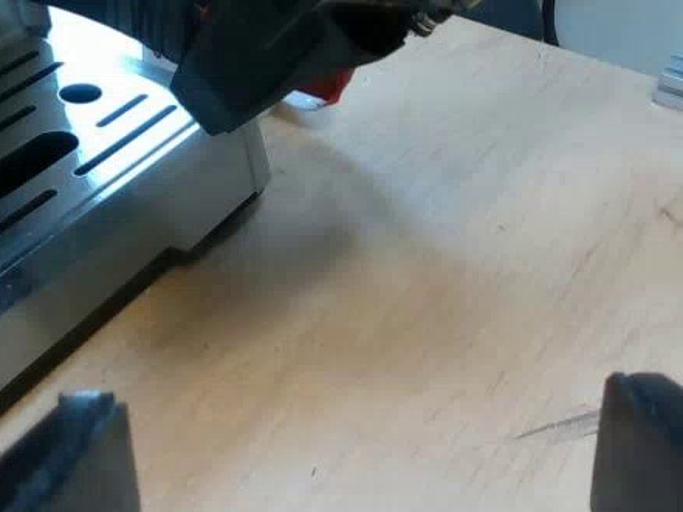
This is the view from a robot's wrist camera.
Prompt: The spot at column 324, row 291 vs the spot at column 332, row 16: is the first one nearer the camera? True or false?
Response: False

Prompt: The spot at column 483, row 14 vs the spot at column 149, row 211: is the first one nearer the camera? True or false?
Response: False

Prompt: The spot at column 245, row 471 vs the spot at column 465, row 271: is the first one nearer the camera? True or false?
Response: True

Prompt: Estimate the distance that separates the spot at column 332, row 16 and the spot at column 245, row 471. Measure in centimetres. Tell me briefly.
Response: Around 17.3 centimeters, point to point.

